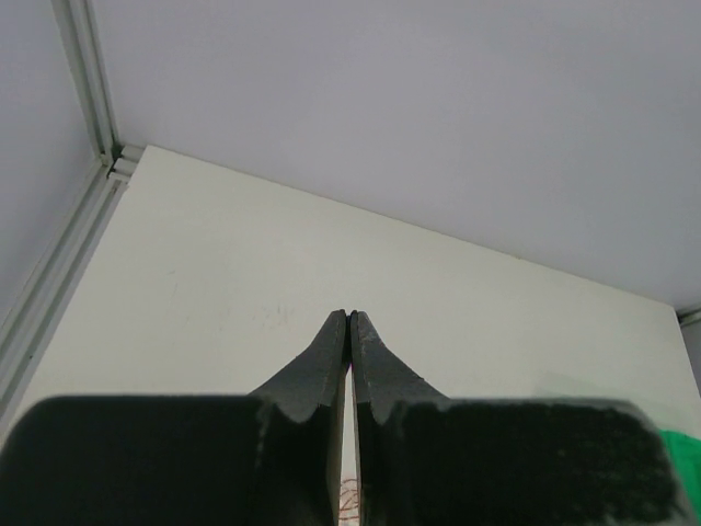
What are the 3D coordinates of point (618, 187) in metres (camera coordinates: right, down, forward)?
(0.405, -0.125, 0.651)

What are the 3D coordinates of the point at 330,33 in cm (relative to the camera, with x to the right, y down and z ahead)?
(-2.7, -27.3, 49.4)

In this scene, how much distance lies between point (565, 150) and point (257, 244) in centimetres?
47.1

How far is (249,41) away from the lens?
51.3 cm

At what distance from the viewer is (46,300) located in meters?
0.557

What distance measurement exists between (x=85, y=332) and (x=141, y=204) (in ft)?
0.678

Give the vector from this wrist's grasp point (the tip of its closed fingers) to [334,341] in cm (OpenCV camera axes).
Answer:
(-0.3, 0.1, -3.8)

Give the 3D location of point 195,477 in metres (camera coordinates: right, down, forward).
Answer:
(-0.011, 0.015, 0.030)

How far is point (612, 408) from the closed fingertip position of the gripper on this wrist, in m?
0.118

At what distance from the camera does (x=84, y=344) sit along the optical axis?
20.93 inches

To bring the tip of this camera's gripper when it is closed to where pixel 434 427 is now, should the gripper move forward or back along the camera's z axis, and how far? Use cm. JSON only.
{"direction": "back", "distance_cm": 11.7}

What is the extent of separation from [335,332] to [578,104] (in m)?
0.555

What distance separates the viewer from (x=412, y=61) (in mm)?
513

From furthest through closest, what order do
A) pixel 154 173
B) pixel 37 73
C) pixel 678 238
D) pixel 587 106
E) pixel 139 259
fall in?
1. pixel 678 238
2. pixel 154 173
3. pixel 139 259
4. pixel 587 106
5. pixel 37 73

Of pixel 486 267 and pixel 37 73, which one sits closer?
pixel 37 73

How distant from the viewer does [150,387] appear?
20.99 inches

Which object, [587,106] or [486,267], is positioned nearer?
[587,106]

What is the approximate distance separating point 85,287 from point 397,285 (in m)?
0.454

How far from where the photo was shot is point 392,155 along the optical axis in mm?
648

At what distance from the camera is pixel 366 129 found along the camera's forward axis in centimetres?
61.1

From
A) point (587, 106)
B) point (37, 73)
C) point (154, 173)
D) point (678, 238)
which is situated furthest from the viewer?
point (678, 238)

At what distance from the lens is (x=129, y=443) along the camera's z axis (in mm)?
32

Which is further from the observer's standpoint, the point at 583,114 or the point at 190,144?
the point at 190,144

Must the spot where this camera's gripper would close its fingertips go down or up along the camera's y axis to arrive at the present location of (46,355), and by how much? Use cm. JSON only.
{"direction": "down", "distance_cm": 8.6}

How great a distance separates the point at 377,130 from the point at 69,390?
0.515 m

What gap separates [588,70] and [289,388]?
0.565 meters

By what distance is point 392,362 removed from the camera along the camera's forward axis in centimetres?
9.7
